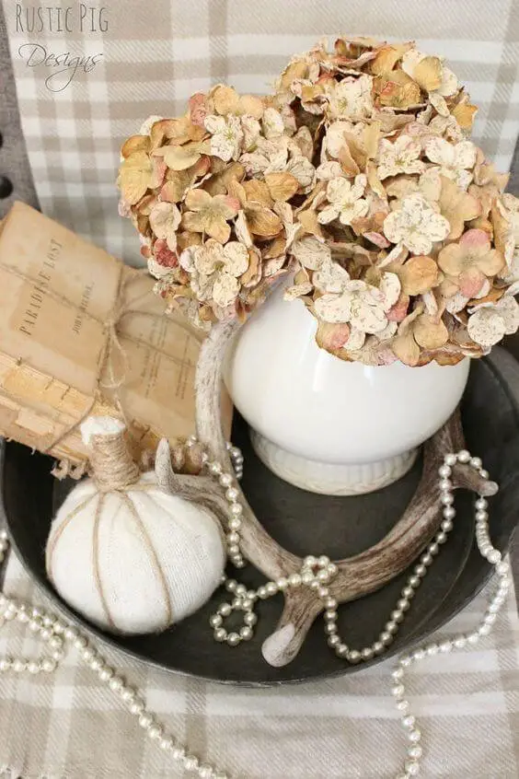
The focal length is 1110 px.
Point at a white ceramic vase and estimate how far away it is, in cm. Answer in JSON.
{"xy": [331, 404], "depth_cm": 70.9}
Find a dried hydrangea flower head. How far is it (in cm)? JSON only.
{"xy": [217, 199], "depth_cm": 62.7}
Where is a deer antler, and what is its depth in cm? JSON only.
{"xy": [277, 556], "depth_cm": 74.8}
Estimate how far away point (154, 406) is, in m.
0.784
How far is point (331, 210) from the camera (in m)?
0.606
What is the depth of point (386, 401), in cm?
70.8
